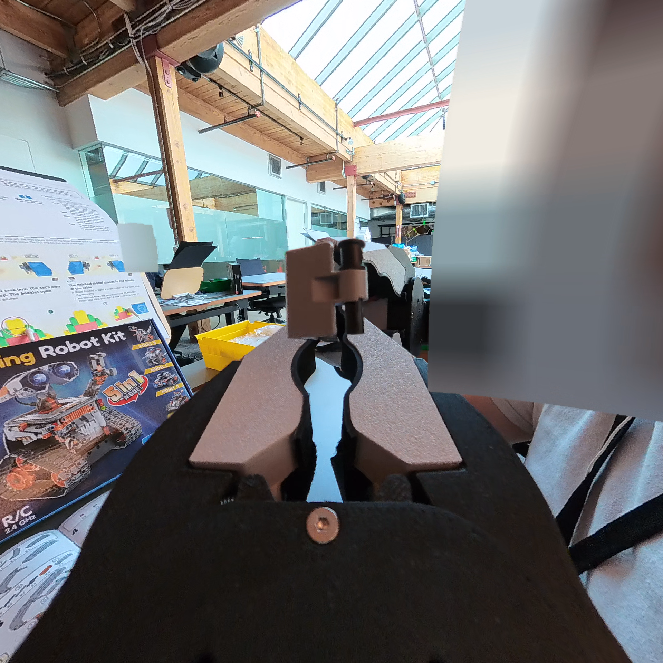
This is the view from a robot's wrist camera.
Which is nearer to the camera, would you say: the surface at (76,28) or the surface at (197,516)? Going with the surface at (197,516).
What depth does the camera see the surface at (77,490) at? Approximately 351 mm.
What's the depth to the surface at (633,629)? 139 mm.
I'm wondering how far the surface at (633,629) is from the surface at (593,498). That's roughly 78 mm.
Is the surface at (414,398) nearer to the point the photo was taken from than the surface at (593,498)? Yes
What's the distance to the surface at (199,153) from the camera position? 4595 mm or so.
